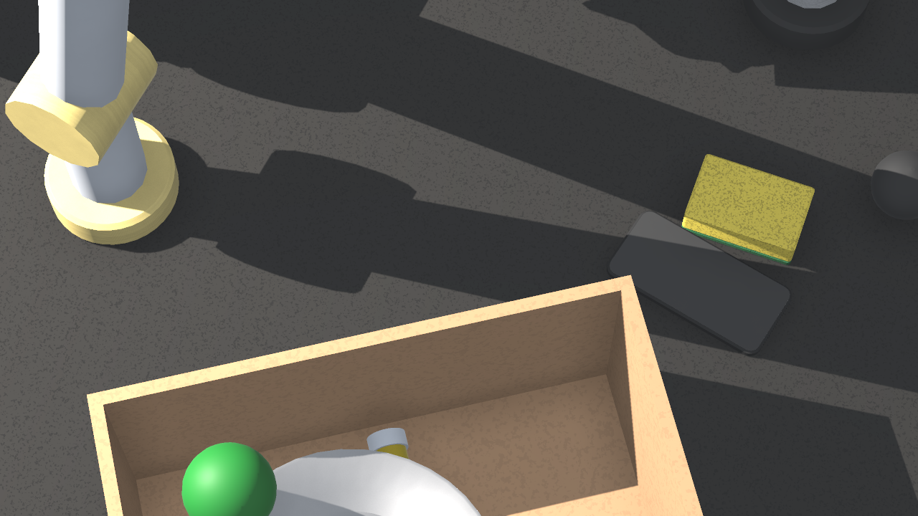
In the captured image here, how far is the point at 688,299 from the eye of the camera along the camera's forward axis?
5.531 feet

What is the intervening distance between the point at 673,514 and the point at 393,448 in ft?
0.746

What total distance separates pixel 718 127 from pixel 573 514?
366 mm

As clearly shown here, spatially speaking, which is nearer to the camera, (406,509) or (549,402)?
(406,509)

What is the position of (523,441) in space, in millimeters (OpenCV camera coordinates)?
(51, 145, 1641)

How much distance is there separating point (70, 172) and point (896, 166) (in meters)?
0.664

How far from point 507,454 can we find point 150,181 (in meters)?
0.367

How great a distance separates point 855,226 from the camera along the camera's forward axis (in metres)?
1.723

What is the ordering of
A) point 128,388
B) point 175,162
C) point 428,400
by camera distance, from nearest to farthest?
1. point 128,388
2. point 428,400
3. point 175,162

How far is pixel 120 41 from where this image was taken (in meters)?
1.468

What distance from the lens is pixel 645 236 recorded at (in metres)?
1.709

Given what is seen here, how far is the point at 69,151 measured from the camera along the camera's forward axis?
1.579 metres

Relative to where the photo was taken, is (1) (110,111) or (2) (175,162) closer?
(1) (110,111)

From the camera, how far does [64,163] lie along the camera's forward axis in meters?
1.707

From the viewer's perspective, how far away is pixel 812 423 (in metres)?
1.651

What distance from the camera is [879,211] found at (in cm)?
172.8

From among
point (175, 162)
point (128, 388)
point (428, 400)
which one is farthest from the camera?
point (175, 162)

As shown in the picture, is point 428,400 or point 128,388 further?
point 428,400

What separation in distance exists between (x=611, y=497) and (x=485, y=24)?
43.9 centimetres

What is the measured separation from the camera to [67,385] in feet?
5.457

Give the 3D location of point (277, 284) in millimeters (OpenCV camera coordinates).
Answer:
(-148, 22, 1700)

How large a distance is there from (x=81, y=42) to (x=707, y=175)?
1.784ft

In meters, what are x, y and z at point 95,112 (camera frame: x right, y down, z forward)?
(-0.269, -0.108, 1.544)
